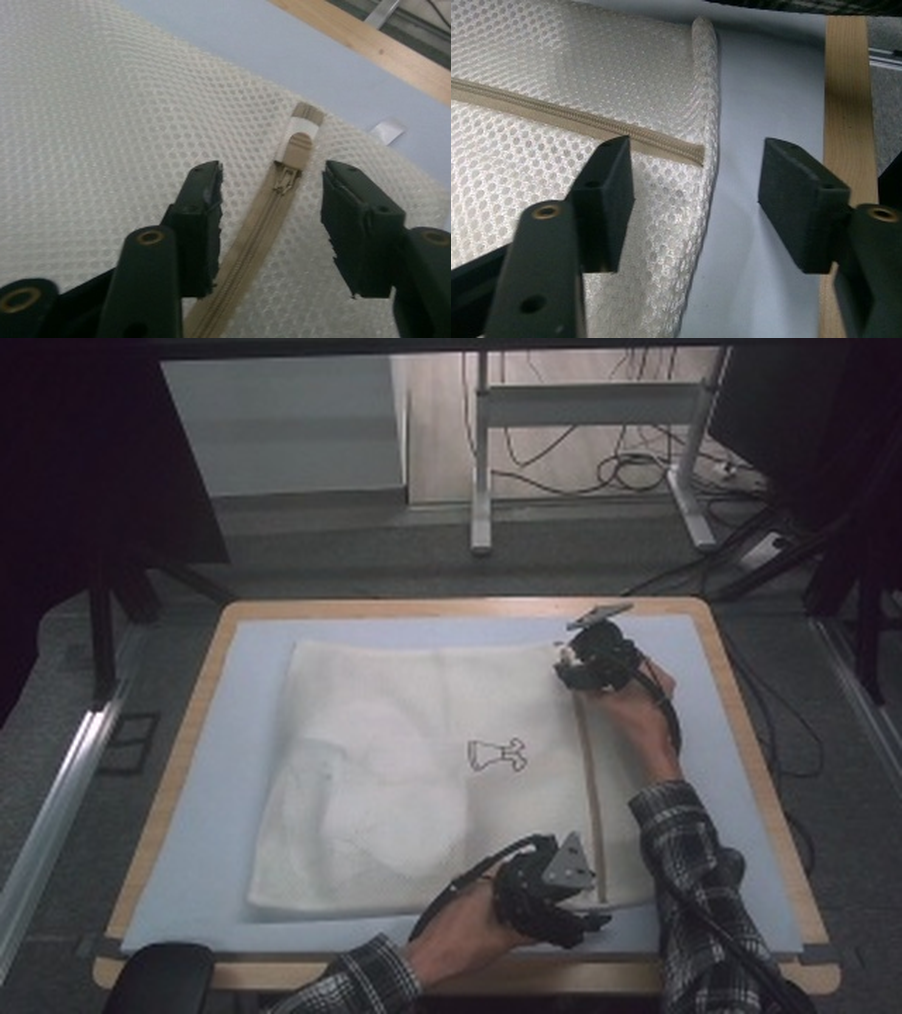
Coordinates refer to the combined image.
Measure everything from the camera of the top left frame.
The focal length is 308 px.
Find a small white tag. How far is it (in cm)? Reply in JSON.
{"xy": [386, 130], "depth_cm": 15.1}
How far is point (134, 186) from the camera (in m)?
0.12
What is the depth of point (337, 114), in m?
0.15
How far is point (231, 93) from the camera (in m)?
0.14
